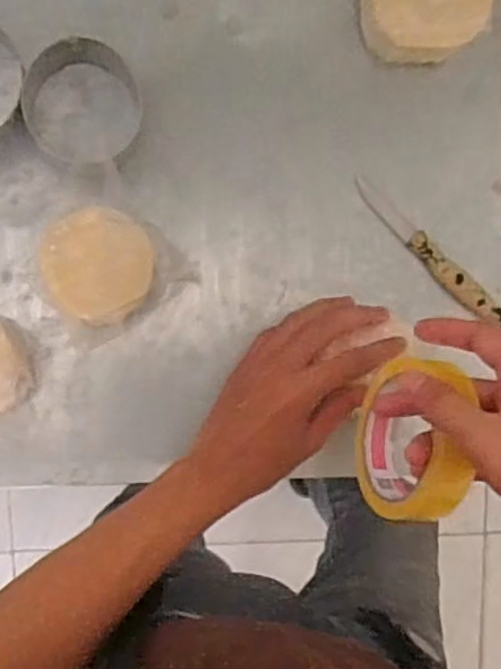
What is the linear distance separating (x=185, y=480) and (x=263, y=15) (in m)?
0.354

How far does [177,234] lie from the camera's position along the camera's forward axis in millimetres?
574

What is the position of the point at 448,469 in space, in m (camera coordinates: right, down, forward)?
(0.118, 0.081, 0.439)

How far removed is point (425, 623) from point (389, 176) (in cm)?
40.2

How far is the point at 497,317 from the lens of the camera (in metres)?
0.580

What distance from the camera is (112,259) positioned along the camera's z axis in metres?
0.521

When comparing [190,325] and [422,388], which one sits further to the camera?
[190,325]

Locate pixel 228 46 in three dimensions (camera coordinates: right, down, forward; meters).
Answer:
(-0.018, -0.214, 0.584)

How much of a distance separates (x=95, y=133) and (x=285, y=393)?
248 millimetres

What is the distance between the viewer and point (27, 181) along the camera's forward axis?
566 millimetres

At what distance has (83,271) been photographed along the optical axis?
520mm

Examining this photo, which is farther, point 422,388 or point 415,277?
point 415,277

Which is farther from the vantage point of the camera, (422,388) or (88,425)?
(88,425)

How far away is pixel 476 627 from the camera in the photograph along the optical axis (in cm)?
143.9

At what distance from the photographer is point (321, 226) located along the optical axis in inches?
23.19

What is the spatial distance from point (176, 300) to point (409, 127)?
0.222 metres

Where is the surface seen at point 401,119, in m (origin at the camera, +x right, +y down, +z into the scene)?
(0.114, -0.161, 0.595)

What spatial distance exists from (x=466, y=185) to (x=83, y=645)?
1.441 ft

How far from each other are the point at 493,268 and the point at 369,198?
4.37 inches

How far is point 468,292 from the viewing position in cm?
58.2

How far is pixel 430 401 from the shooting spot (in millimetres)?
407
